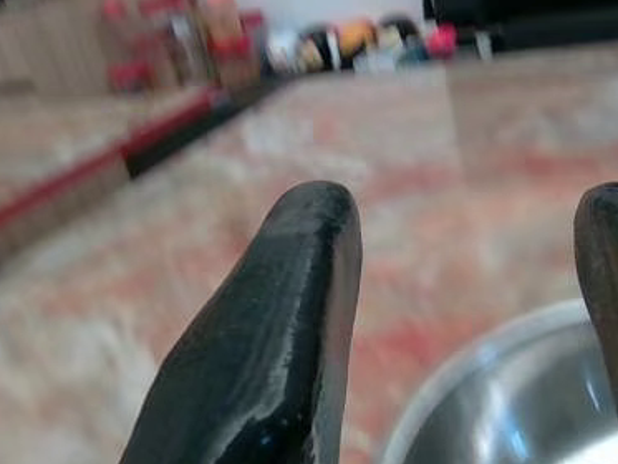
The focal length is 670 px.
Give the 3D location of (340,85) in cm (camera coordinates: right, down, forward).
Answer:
(4.8, -22.0, 100.1)

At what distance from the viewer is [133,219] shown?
1.995ft

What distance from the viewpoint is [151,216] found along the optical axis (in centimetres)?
60.7

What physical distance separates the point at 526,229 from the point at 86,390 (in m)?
0.269

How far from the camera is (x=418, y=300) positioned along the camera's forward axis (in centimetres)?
36.3

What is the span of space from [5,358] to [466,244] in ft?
0.933

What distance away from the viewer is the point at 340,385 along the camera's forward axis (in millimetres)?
77

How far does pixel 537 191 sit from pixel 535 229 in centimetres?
6.6

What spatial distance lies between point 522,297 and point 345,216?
27.7 cm

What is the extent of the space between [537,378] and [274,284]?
166 millimetres

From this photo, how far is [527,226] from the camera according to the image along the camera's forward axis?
419 mm

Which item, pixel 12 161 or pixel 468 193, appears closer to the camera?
pixel 468 193

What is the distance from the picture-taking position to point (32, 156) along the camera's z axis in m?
0.965

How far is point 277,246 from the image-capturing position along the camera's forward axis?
7.6 cm

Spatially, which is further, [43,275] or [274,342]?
[43,275]

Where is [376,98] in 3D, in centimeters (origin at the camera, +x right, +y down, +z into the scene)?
(8.9, -17.3, 86.6)

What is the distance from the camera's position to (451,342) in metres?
0.319

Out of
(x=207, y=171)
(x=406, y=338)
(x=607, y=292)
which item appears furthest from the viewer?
(x=207, y=171)

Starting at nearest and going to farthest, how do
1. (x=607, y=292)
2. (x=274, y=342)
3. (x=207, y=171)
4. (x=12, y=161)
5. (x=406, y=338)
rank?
(x=274, y=342), (x=607, y=292), (x=406, y=338), (x=207, y=171), (x=12, y=161)

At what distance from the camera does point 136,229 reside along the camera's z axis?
58.1cm

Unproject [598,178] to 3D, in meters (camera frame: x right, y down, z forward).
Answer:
(0.206, -0.038, 0.462)

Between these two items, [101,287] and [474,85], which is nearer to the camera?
[101,287]

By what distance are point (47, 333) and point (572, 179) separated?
0.367m
